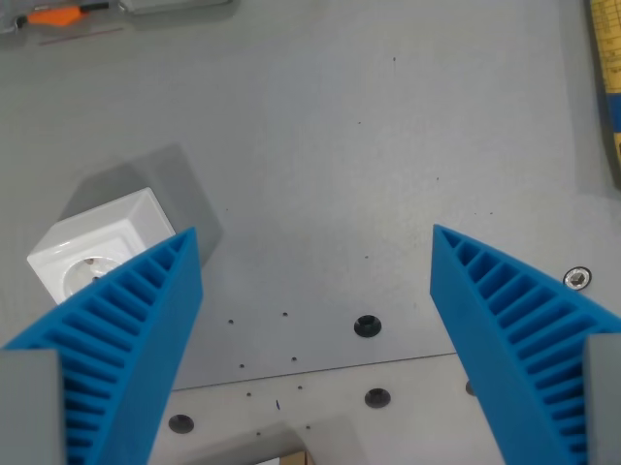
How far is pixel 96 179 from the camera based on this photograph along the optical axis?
1.119 ft

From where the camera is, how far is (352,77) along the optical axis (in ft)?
1.04

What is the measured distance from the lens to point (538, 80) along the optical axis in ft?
1.05

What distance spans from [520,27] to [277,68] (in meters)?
0.13

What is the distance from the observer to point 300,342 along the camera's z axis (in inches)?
15.47

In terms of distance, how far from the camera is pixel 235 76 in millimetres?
316

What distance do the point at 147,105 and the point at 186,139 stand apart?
0.089 ft

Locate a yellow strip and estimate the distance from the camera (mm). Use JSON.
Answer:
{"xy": [606, 57], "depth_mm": 304}

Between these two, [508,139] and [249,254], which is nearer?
[508,139]

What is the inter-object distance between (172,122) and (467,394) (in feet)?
0.88

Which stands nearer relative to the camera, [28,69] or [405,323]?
[28,69]

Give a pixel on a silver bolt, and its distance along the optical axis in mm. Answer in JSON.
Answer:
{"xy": [577, 279], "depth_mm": 375}

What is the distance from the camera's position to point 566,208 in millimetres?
353

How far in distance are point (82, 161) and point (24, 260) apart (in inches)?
3.09

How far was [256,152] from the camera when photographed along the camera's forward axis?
335 mm

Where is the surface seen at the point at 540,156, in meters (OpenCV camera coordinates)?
(0.130, -0.047, 0.338)

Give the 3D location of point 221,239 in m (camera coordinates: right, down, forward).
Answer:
(-0.056, 0.001, 0.359)

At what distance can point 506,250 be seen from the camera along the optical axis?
36.5 cm

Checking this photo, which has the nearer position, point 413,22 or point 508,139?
point 413,22

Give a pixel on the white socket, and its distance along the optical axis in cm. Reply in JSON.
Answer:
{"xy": [98, 244], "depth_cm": 30.6}
